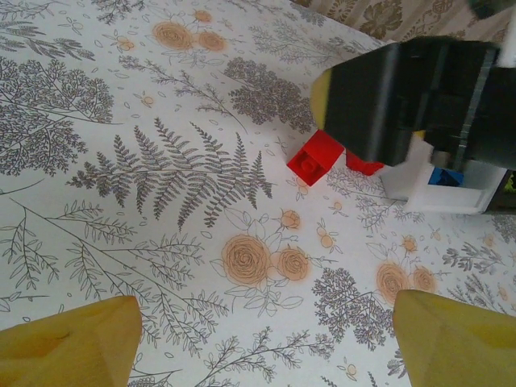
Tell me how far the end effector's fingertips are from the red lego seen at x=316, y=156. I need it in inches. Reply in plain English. The fingertips are 8.1 in from the red lego seen at x=316, y=156.
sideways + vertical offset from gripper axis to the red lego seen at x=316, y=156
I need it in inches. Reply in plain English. The in-plane displacement from the gripper axis to the red lego seen at x=316, y=156 amounts to 1.9 in to the right and 0.8 in down.
